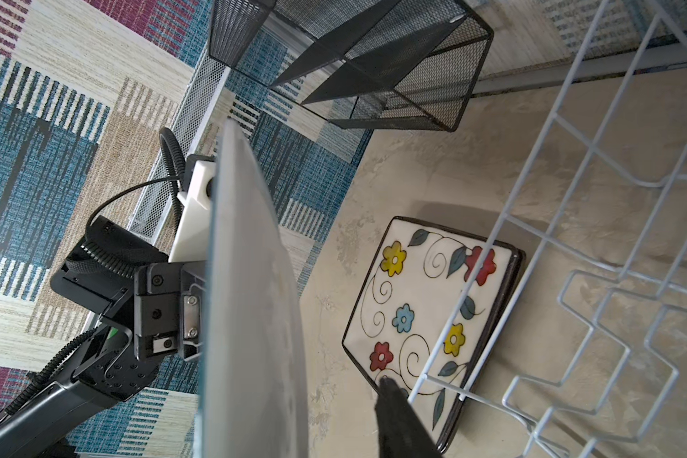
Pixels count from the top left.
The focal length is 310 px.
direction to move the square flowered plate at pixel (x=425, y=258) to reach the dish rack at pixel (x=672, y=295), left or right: right
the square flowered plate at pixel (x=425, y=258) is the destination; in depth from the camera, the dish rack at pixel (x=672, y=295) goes farther
